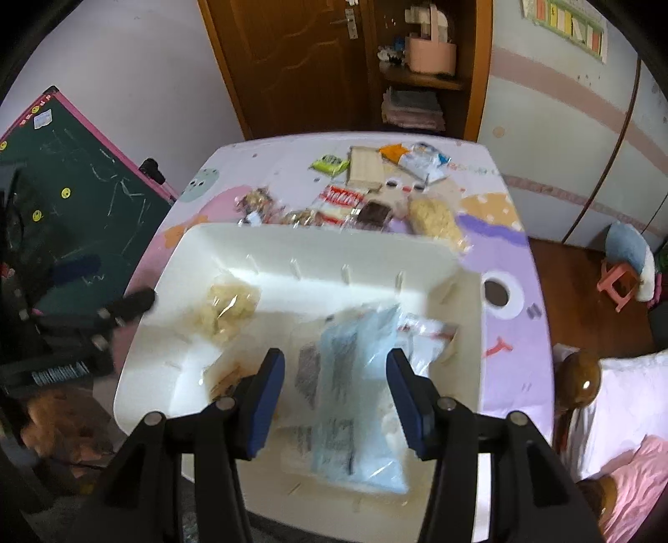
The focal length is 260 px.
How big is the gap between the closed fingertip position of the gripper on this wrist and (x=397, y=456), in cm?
9.5

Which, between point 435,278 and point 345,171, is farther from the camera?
point 345,171

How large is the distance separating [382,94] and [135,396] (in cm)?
155.9

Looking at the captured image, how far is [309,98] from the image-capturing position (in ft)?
3.949

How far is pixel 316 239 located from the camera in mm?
247

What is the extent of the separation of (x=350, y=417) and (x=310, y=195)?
13.01 inches

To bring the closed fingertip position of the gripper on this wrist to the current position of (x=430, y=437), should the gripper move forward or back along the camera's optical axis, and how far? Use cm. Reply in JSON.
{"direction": "back", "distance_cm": 6.4}

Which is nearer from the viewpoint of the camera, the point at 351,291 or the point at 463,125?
the point at 351,291

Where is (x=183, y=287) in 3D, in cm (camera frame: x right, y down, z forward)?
(-17.8, 0.0, 26.2)

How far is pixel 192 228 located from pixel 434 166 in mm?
371

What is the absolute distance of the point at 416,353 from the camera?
189 millimetres

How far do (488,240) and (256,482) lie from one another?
401 mm

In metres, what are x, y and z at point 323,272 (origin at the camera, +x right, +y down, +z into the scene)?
(-0.012, -0.016, 0.286)

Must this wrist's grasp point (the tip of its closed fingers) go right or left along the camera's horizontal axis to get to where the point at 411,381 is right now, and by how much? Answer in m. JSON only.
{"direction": "right", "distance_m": 0.028}

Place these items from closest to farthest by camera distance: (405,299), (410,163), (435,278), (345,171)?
(435,278)
(405,299)
(410,163)
(345,171)

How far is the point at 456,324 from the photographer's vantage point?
0.220 meters

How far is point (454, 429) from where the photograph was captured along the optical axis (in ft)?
0.202

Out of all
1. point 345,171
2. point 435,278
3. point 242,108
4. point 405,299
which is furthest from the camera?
point 242,108

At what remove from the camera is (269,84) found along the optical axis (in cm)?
112.2

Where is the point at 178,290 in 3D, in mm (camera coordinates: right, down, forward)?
(-180, 3, 256)

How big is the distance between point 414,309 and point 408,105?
3.657 ft

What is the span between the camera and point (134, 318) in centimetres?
12.0

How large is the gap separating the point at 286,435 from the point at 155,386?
0.163 m

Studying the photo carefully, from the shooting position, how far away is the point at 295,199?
1.272 feet

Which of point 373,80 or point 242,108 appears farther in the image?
point 242,108

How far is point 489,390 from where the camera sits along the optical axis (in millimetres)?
212

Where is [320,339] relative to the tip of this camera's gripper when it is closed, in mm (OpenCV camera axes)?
(-14, 10, 96)
